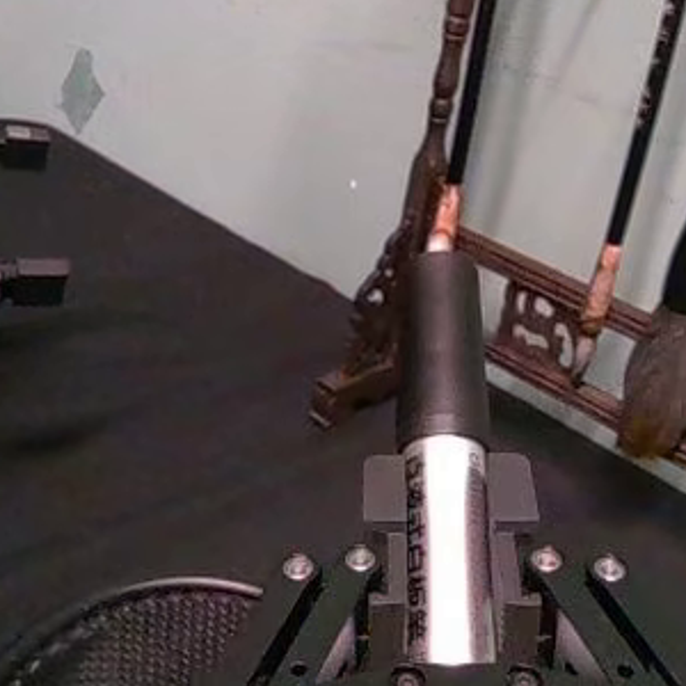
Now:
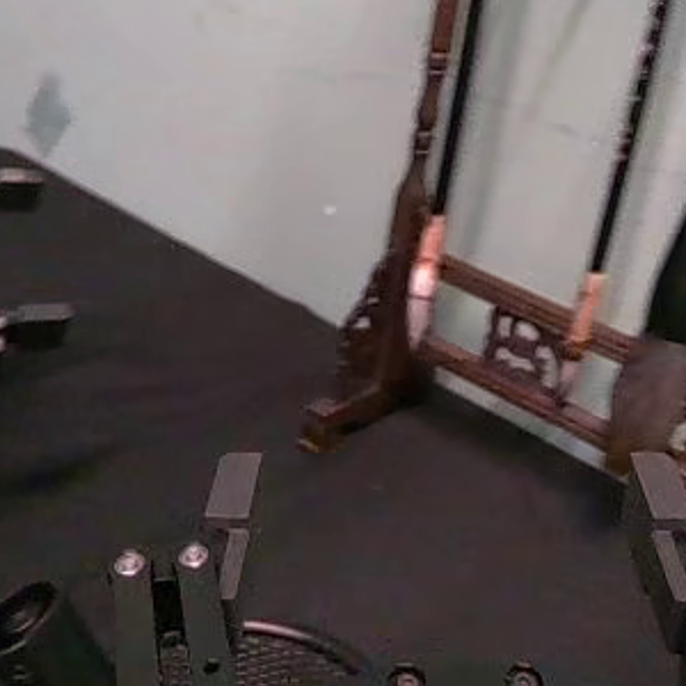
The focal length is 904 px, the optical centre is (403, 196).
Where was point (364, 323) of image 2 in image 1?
[377, 296]
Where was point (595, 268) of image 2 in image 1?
[612, 240]
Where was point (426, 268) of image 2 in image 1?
[440, 240]
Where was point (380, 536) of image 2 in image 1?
hidden
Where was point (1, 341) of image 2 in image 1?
out of view
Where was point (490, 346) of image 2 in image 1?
[505, 322]
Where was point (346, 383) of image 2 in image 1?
[358, 357]
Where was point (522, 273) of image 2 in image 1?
[541, 248]
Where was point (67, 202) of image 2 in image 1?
[91, 173]
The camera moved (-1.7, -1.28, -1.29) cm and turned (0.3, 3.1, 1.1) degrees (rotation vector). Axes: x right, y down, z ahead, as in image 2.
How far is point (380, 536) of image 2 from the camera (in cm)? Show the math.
In image 1: hidden, so can't triangulate
Depth by eye ~ 41.2 cm
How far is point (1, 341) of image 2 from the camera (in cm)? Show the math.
In image 1: out of view, so can't triangulate
Depth by eye ~ 32.2 cm
